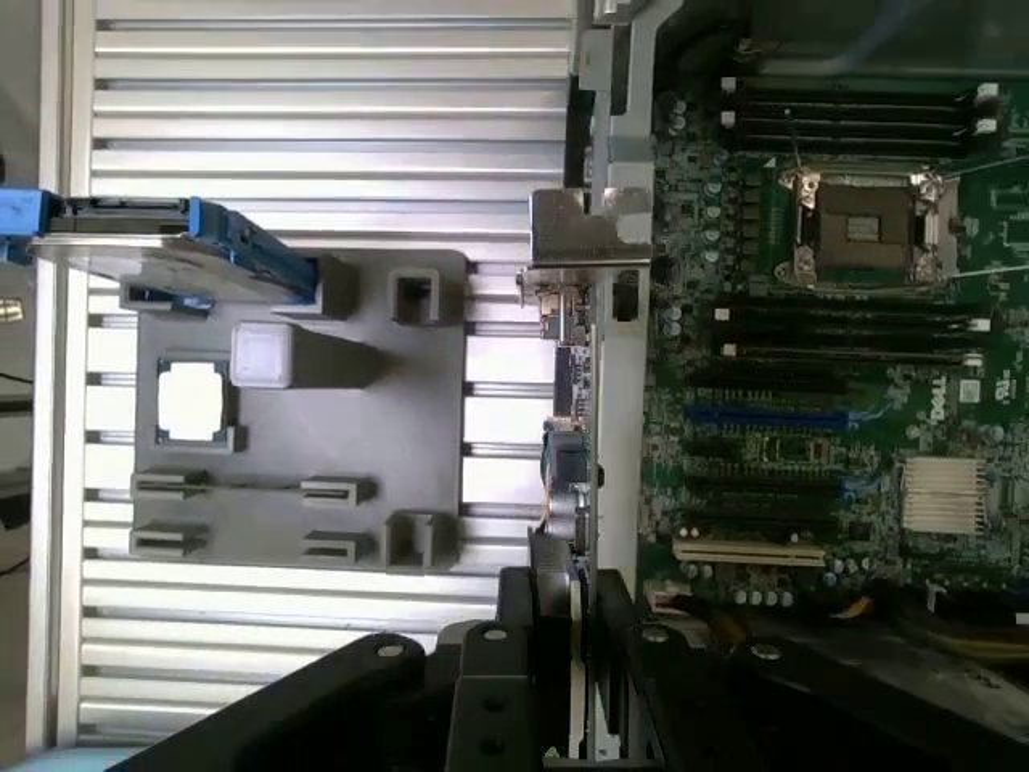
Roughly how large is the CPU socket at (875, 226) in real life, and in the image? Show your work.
True size ≈ 8.5 cm
Edges: (796, 226), (947, 226)
Size in pixels = 947 - 796 = 151 px
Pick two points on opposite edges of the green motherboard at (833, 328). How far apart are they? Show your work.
True size ≈ 30.4 cm
Edges: (833, 82), (833, 592)
Size in pixels = 592 - 82 = 510 px
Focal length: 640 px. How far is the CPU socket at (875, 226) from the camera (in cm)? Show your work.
Distance from the camera = focal length × true size / size in pixels = 640 × 8.5 / 151 = 36.0 cm
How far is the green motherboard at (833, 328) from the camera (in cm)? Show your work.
Distance from the camera = focal length × true size / size in pixels = 640 × 30.4 / 510 = 38.1 cm
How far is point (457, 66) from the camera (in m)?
0.412
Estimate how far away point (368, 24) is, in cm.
41.6
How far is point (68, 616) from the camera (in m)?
0.425
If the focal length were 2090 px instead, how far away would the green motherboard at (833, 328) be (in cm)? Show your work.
Distance from the camera = focal length × true size / size in pixels = 2090 × 30.4 / 510 = 124.6 cm
